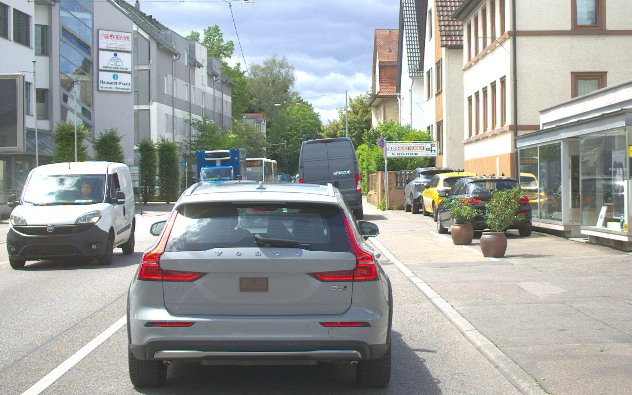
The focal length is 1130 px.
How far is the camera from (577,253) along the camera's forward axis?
20.8 metres

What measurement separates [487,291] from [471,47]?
36211 millimetres

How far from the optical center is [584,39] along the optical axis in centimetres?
3443

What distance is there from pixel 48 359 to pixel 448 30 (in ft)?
149

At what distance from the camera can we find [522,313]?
12367 mm

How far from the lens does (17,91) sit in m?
41.2

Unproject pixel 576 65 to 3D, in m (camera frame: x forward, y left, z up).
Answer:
(34.45, -8.01, 3.90)

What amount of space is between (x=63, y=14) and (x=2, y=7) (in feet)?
25.4

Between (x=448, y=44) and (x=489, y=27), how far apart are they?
12.8 metres

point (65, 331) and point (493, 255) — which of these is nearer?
point (65, 331)

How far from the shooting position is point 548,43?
1357 inches

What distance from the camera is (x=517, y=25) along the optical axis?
3490cm

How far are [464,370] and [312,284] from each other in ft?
7.96

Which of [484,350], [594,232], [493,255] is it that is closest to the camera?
[484,350]

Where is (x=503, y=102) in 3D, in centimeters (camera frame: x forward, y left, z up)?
(3807, -641, 304)

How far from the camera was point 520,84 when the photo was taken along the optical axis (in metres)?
34.5

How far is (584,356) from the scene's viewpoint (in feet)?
31.0

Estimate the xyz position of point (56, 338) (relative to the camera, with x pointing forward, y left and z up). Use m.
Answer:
(10.68, 2.44, -1.37)

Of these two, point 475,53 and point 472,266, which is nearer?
point 472,266

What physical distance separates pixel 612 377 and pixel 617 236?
1291 cm

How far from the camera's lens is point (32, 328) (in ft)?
37.8

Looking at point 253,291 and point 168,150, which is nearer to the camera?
point 253,291

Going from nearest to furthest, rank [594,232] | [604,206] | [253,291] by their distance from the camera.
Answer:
[253,291], [594,232], [604,206]
